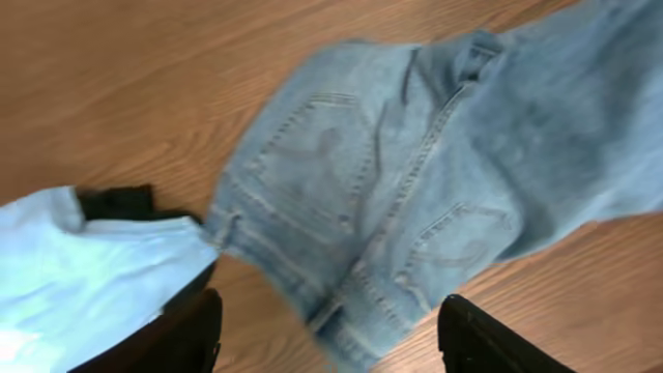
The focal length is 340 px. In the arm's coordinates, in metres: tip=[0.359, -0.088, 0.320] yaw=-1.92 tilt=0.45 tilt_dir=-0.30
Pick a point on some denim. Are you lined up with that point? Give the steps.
Denim: at (431, 155)
Going straight down, the gripper lands at: (338, 213)
Gap right in the image: about 0.114 m
Gap up in the image: about 0.072 m
Image right, in the arm's axes = (cos(yaw), sin(yaw)) = (cos(-1.92), sin(-1.92)) = (-0.342, -0.940)
Image up, in the arm's axes = (-sin(yaw), cos(yaw)) = (0.940, -0.342)
Move = gap right * image right + gap up * image up = 0.114 * (-0.342, -0.940) + 0.072 * (0.940, -0.342) = (0.029, -0.132) m
Goal = tip + move = (0.359, -0.088) + (0.029, -0.132) = (0.388, -0.220) m
Length of the move = sqrt(0.029^2 + (-0.132)^2) = 0.135 m
Lined up (within 0.02 m)? 0.135 >= 0.02, so no
